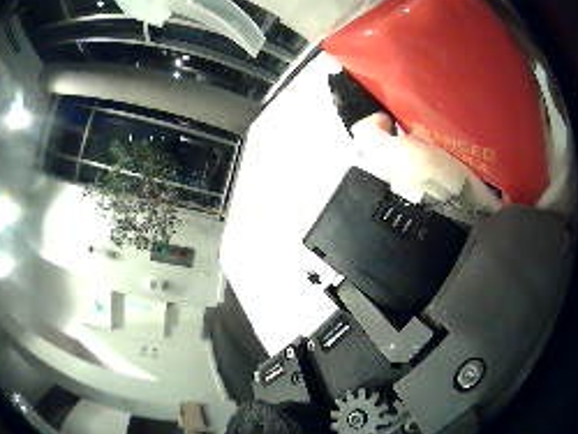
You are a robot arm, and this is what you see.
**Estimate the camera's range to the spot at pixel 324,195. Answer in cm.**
approximately 38.8 centimeters

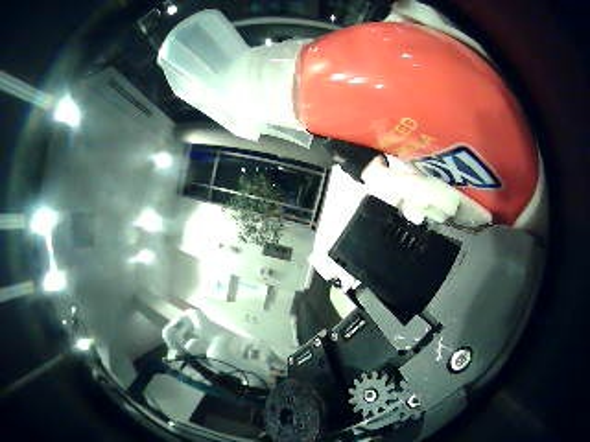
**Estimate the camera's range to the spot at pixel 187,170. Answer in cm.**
approximately 324.6 centimeters

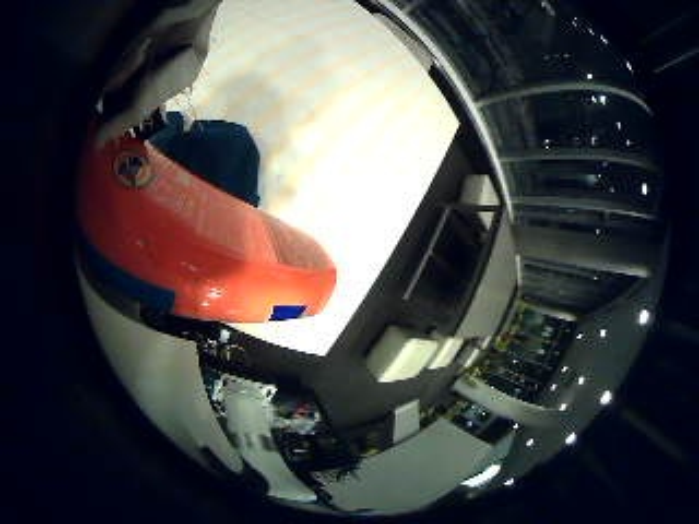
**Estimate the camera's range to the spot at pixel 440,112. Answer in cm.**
approximately 53.1 centimeters

